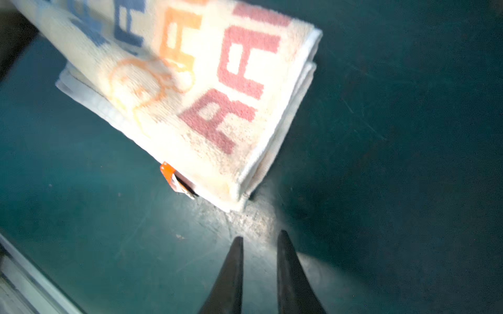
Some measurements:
Tool tip moves 20 mm along its heading. Still short of the orange tag located at (167, 170) afterwards? Return a boolean.
True
To aim the TCP right at the orange tag located at (167, 170), is that up or down in the image?
Up
To get my fingers lined up with the orange tag located at (167, 170), which way and how far do I move sideways?
61 mm to the left
